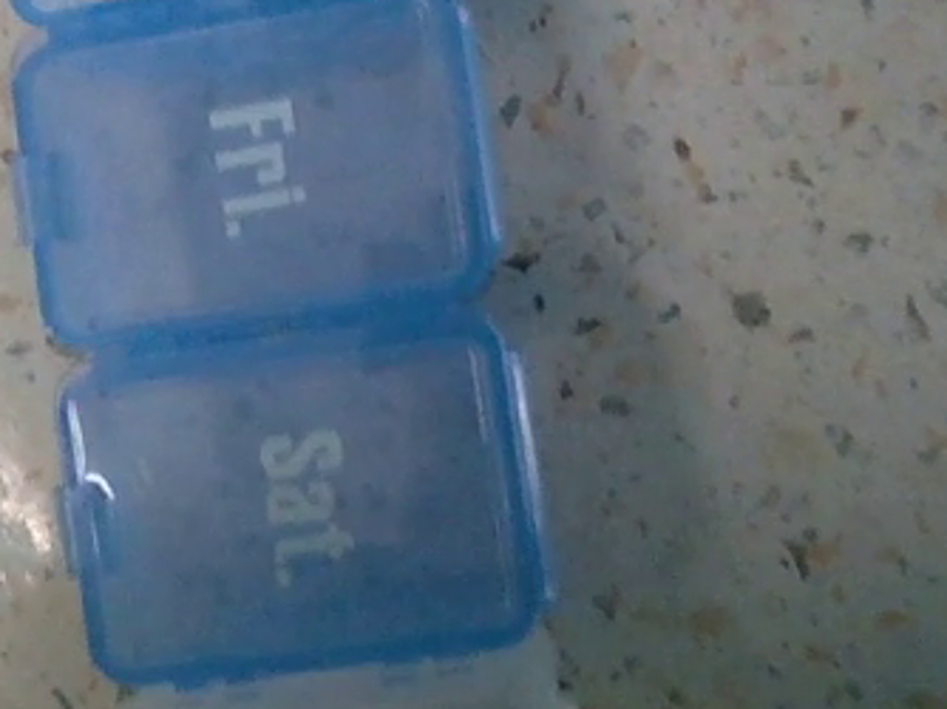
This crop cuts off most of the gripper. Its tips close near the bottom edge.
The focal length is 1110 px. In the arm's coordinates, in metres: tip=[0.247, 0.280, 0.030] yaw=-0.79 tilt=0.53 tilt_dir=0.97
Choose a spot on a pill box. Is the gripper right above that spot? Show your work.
Pill box: at (307, 500)
Spot straight below the gripper: (428, 676)
Error right in the image: about -0.009 m
Error up in the image: about 0.016 m
Image right, in the arm's axes = (cos(yaw), sin(yaw)) = (cos(-0.79), sin(-0.79)) = (0.704, -0.710)
Image up, in the arm's axes = (-sin(yaw), cos(yaw)) = (0.710, 0.704)
Move = error right * image right + error up * image up = -0.009 * (0.704, -0.710) + 0.016 * (0.710, 0.704) = (0.005, 0.018) m
New position = tip + move = (0.247, 0.280) + (0.005, 0.018) = (0.252, 0.298) m
Distance to move = sqrt(0.005^2 + 0.018^2) = 0.019 m
Lined up (within 0.02 m)? 0.019 < 0.02, so yes
